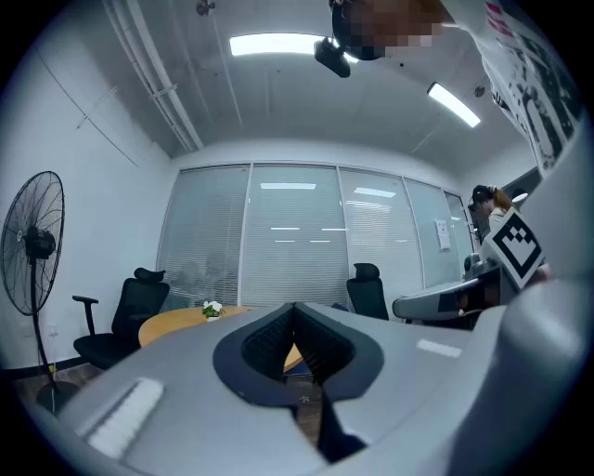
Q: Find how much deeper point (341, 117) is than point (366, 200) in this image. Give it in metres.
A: 0.38 m
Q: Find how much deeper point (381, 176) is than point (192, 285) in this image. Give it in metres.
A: 0.54 m
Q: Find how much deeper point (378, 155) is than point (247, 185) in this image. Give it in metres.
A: 0.32 m
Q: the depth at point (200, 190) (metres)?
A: 1.50 m
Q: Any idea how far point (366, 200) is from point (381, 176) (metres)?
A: 0.60 m
